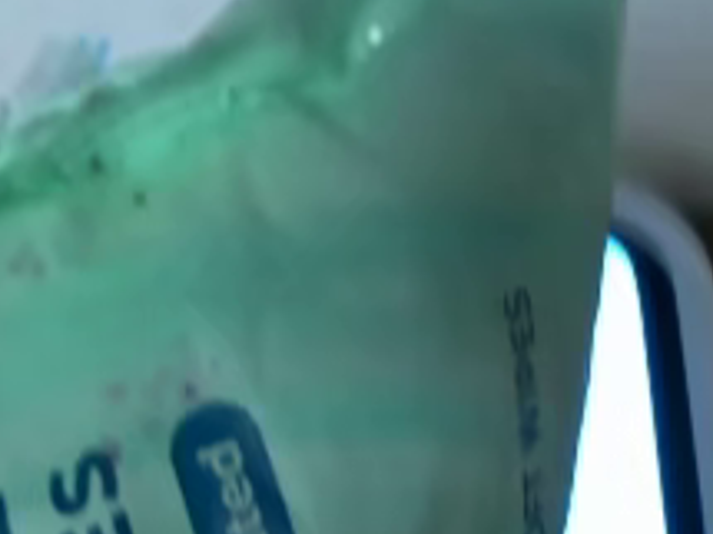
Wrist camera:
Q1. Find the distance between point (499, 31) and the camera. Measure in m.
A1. 0.068 m

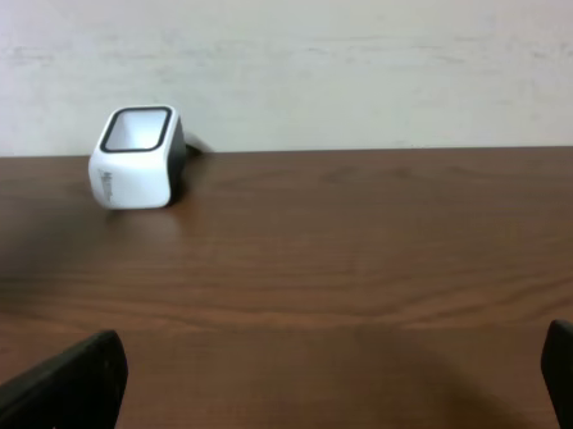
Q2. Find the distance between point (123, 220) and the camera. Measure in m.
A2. 0.485 m

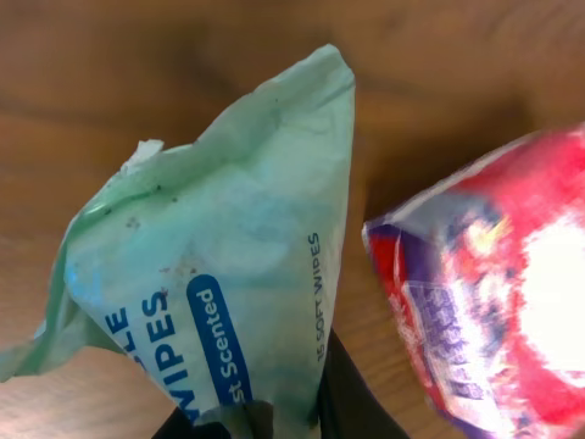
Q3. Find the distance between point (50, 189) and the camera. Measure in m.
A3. 0.158 m

